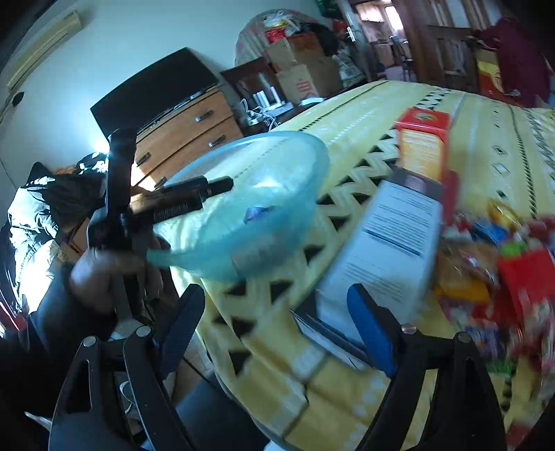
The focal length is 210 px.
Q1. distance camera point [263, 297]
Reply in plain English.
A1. Looking through the camera, point [263, 297] is about 274mm away.

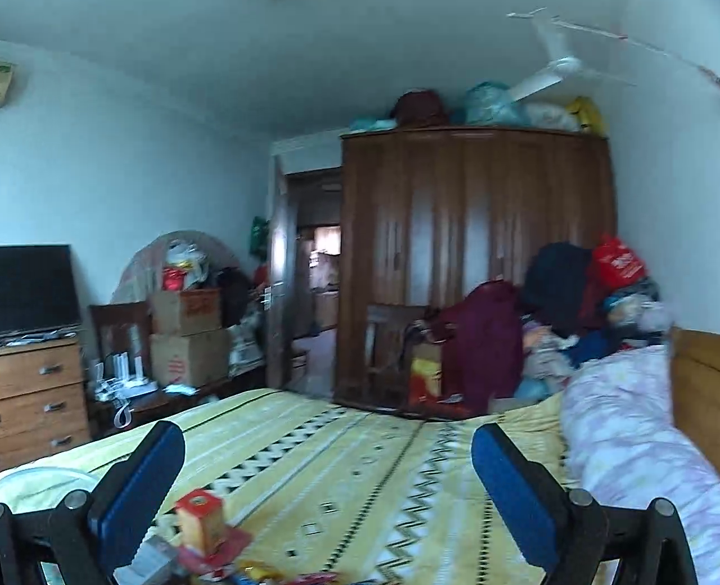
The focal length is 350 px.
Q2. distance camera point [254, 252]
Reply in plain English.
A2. Looking through the camera, point [254, 252] is about 3002mm away.

